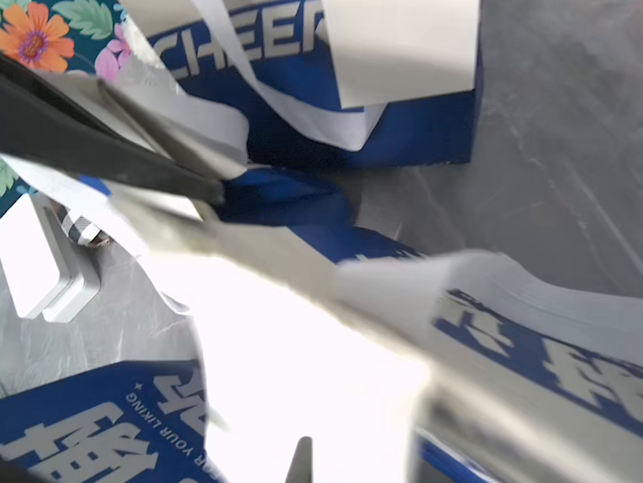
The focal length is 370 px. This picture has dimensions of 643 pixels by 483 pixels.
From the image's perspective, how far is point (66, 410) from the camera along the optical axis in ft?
0.758

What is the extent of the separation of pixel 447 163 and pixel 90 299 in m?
0.427

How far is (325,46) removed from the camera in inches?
8.14

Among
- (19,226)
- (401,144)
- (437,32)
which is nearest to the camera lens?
(437,32)

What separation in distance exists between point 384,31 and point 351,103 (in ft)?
0.131

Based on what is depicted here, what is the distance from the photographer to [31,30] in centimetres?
48.9

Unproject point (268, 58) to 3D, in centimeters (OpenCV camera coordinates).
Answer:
(-3.2, -10.2, 22.1)

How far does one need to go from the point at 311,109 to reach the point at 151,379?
0.227m

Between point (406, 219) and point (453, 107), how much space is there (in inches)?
4.43

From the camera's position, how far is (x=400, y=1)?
0.172 m

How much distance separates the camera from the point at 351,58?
0.196m

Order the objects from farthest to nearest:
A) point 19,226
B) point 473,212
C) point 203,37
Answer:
point 19,226, point 473,212, point 203,37

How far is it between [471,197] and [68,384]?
338 millimetres

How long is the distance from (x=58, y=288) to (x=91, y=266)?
48mm

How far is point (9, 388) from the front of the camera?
1.471ft

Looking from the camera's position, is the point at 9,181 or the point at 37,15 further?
the point at 9,181

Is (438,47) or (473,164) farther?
(473,164)

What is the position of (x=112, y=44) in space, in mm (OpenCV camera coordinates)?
(-327, -286, 568)

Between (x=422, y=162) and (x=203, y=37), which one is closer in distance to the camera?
(x=203, y=37)

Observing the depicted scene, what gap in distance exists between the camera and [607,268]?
282 millimetres

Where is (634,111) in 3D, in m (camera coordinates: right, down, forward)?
(0.250, -0.097, 0.307)

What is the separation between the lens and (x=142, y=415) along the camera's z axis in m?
0.255

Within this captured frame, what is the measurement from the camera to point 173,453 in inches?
9.27
